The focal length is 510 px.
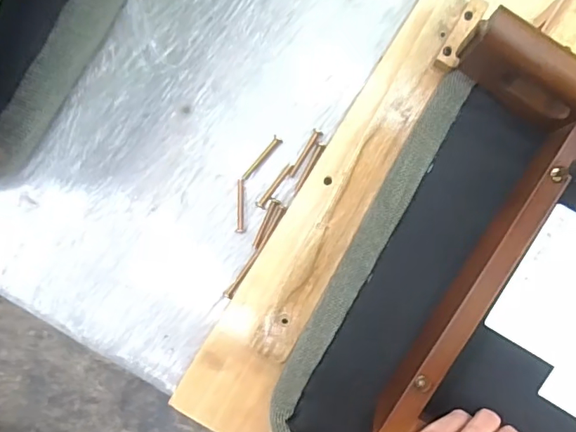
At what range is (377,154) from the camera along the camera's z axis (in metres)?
0.445

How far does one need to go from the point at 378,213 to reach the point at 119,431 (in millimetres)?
1105

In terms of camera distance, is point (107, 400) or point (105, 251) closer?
point (105, 251)

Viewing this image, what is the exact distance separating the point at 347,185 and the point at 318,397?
0.186 meters

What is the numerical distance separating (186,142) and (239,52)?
3.94 inches

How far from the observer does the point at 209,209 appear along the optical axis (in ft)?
1.656

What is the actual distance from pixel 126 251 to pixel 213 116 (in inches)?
6.20

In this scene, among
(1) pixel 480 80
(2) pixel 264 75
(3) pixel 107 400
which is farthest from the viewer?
(3) pixel 107 400

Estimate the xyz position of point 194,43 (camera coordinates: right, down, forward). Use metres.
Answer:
(-0.089, -0.165, 0.505)

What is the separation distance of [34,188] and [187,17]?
220 millimetres

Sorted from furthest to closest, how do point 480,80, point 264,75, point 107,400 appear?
point 107,400 > point 264,75 > point 480,80

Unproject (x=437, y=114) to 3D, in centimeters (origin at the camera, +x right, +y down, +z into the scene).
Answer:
(12.8, -8.6, 43.0)

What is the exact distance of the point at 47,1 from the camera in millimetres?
503

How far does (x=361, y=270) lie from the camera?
0.432 m

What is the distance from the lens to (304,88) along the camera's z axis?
49.8cm

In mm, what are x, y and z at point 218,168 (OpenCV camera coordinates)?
(-66, -45, 503)

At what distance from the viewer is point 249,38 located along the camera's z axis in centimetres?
50.0

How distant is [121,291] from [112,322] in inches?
1.28

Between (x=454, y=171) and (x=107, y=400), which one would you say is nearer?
(x=454, y=171)

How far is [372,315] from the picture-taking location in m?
0.434

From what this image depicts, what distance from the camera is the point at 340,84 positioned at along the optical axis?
0.498 m

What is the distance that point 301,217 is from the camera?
19.35 inches

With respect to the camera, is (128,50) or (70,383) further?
(70,383)
